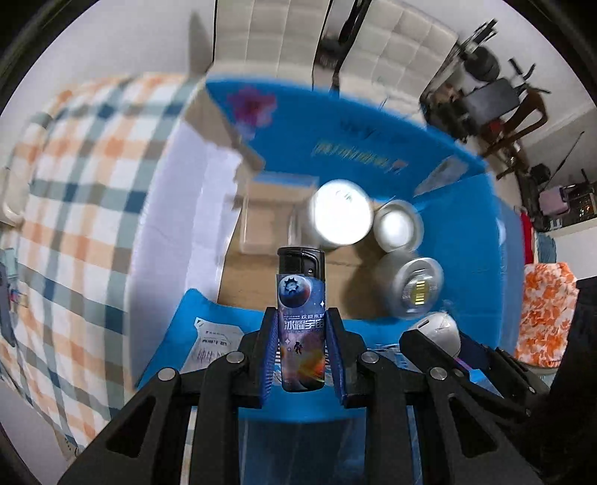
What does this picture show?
A black two-fingered gripper holds a lighter with a colourful printed body above an open blue box containing a few small items.

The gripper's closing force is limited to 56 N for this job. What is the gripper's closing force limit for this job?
The closing force limit is 56 N.

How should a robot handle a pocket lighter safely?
Grip it gently around the body, without pressing the ignition button or bringing it near heat.

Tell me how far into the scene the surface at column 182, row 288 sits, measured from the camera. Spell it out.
One hundred eighty-nine millimetres

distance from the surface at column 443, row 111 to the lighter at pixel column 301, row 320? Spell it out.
One thousand seven hundred sixty-one millimetres

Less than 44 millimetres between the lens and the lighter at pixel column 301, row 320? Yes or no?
No

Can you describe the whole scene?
A wide-angle view looks down past black gripper fingers into an open blue box with some silvery and white round-topped items inside. A plaid cloth in orange, white and blue-green lies to the left, and a white tufted surface is at the top. A wooden chair and other household items can be seen towards the right.

